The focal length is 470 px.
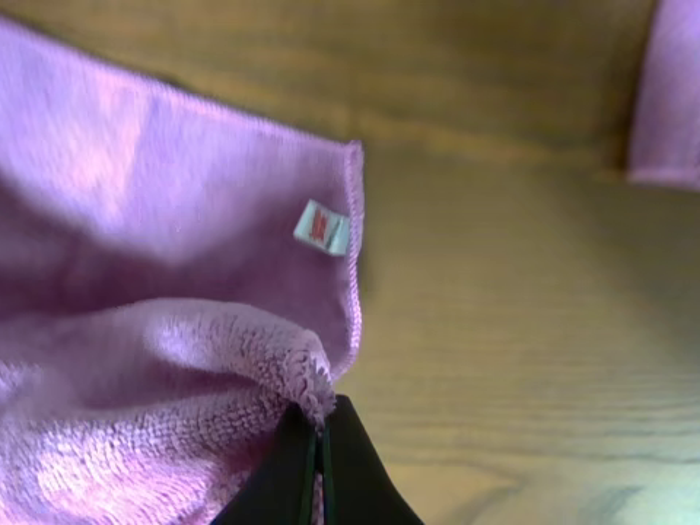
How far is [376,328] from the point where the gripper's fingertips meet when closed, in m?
0.163

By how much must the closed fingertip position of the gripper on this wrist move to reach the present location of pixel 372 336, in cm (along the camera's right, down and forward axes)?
(1.9, 0.5, 16.1)

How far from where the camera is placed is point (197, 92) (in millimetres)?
234

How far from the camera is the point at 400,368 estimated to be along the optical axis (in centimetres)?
26.0

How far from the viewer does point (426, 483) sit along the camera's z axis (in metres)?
0.265

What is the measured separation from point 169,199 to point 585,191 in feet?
0.748

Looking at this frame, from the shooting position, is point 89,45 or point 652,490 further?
point 652,490

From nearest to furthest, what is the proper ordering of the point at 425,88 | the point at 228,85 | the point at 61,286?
the point at 61,286 → the point at 228,85 → the point at 425,88

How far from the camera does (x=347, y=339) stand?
9.63 inches

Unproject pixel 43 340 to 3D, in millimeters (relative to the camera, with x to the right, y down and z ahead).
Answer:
(-135, 34, 198)

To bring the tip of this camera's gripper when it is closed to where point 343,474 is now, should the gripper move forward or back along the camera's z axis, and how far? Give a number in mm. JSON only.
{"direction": "back", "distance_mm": 32}

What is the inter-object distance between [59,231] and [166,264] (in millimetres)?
53

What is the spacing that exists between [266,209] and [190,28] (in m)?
0.099

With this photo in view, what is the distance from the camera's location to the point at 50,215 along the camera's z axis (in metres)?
0.214

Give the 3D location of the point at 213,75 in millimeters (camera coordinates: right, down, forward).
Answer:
(-70, -95, 235)

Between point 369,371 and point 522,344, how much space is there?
89 mm

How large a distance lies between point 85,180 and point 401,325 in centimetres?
17.6

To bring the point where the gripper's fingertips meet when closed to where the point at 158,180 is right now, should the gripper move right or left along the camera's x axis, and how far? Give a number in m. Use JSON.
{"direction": "left", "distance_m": 0.087}

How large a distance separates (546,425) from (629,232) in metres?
0.121

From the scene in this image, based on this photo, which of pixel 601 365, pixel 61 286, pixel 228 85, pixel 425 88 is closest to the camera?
pixel 61 286

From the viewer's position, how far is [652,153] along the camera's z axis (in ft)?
0.886

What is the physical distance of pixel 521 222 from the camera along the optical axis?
27.1cm

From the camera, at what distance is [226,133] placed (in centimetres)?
23.2

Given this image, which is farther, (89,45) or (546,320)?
(546,320)

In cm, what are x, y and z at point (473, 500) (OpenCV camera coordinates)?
(6.9, 13.4, 27.0)

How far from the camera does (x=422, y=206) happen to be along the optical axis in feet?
0.850

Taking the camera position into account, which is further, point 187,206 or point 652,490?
point 652,490
